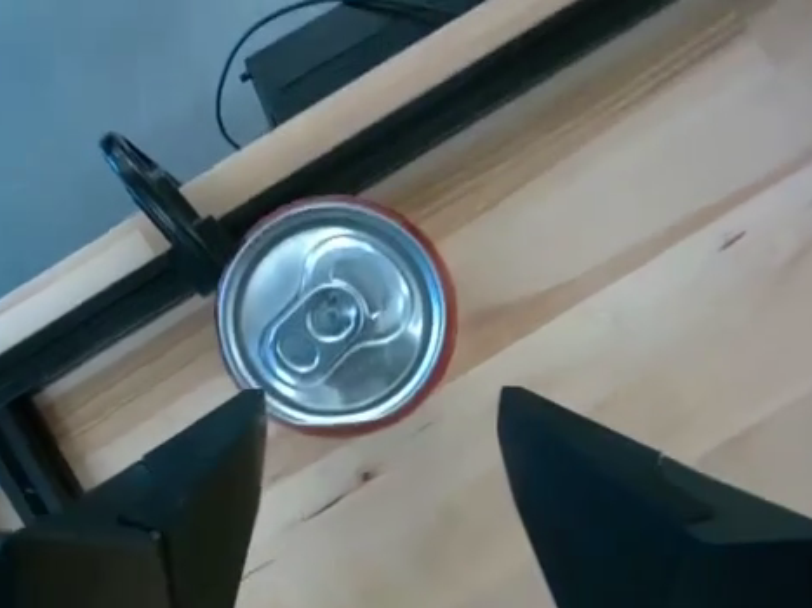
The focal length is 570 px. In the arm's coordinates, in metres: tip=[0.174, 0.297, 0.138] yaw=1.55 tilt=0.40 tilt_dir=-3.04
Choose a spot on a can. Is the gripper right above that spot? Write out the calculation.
Can: pixel (334, 310)
Spot straight below the gripper: (384, 403)
Error right in the picture: about -0.011 m
Error up in the picture: about 0.023 m
Picture right, in the arm's axes = (cos(yaw), sin(yaw)) = (cos(1.55), sin(1.55)) = (0.021, 1.000)
Picture up, in the arm's axes = (-sin(yaw), cos(yaw)) = (-1.000, 0.021)
Move = error right * picture right + error up * picture up = -0.011 * (0.021, 1.000) + 0.023 * (-1.000, 0.021) = (-0.023, -0.011) m
New position = tip + move = (0.174, 0.297) + (-0.023, -0.011) = (0.151, 0.286) m
Length of the move = sqrt((-0.023)^2 + (-0.011)^2) = 0.025 m
Lined up (within 0.02 m)? 0.025 >= 0.02, so no
